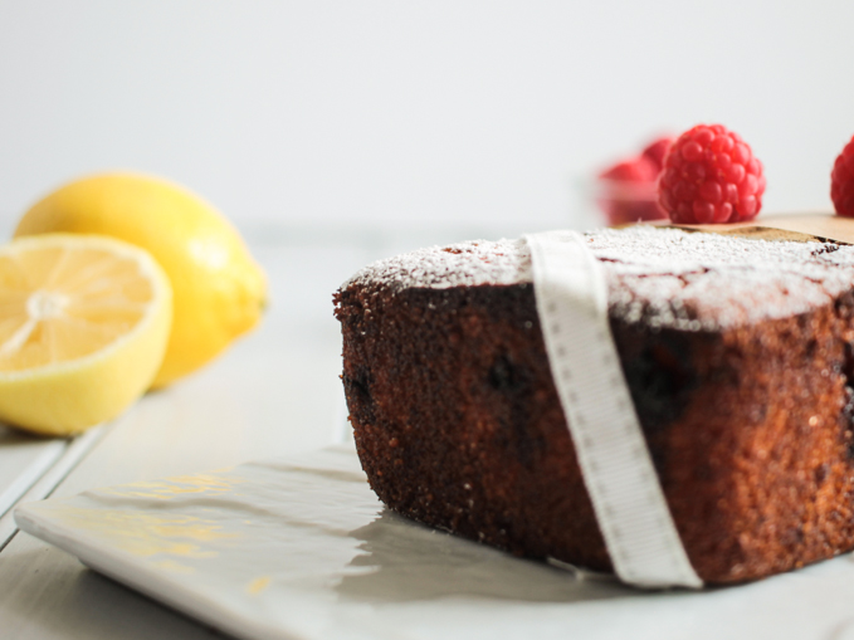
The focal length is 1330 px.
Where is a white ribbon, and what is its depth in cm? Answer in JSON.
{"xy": [604, 415], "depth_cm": 21.1}
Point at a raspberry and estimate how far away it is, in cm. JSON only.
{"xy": [711, 177], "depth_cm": 29.6}
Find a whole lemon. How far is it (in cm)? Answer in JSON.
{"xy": [176, 248], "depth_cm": 36.8}
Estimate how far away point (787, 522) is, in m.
0.224
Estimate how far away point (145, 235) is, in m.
0.365
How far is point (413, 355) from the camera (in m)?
0.242
